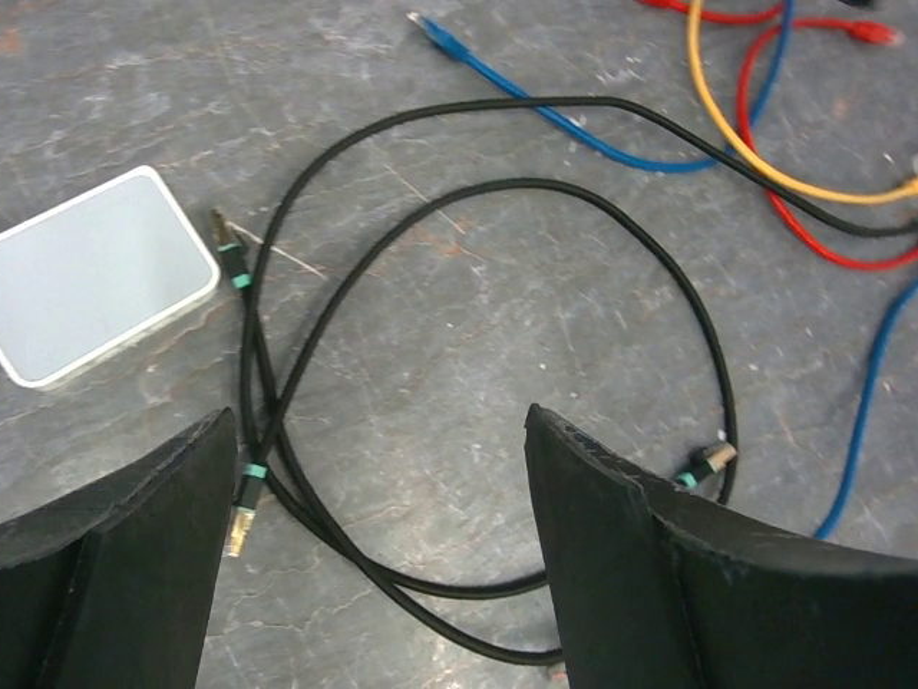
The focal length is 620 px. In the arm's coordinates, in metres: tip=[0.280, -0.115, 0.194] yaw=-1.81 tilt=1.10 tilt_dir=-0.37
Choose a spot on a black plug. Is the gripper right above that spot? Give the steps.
Black plug: pixel (227, 247)
Going straight down, the gripper lands at: (292, 452)
Error right in the picture ≈ -0.038 m
Error up in the picture ≈ 0.102 m
Picture right, in the arm's axes = (cos(yaw), sin(yaw)) = (cos(-1.81), sin(-1.81)) = (-0.237, -0.972)
Picture up, in the arm's axes = (-sin(yaw), cos(yaw)) = (0.972, -0.237)
Move = error right · picture right + error up · picture up = -0.038 · (-0.237, -0.972) + 0.102 · (0.972, -0.237) = (0.108, 0.013) m
New position = tip + move = (0.280, -0.115) + (0.108, 0.013) = (0.388, -0.102) m
Length of the move = √(0.108² + 0.013²) = 0.109 m
Lined up (within 0.02 m)? 0.109 ≥ 0.02, so no
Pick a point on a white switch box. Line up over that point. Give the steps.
White switch box: pixel (81, 276)
Going straight down, the gripper lands at: (292, 452)
Error right in the picture ≈ -0.102 m
Error up in the picture ≈ 0.078 m
Picture right, in the arm's axes = (cos(yaw), sin(yaw)) = (cos(-1.81), sin(-1.81)) = (-0.237, -0.972)
Picture up, in the arm's axes = (-sin(yaw), cos(yaw)) = (0.972, -0.237)
Move = error right · picture right + error up · picture up = -0.102 · (-0.237, -0.972) + 0.078 · (0.972, -0.237) = (0.100, 0.081) m
New position = tip + move = (0.280, -0.115) + (0.100, 0.081) = (0.380, -0.034) m
Length of the move = √(0.100² + 0.081²) = 0.129 m
Lined up to begin with (within 0.02 m)? 0.129 ≥ 0.02, so no
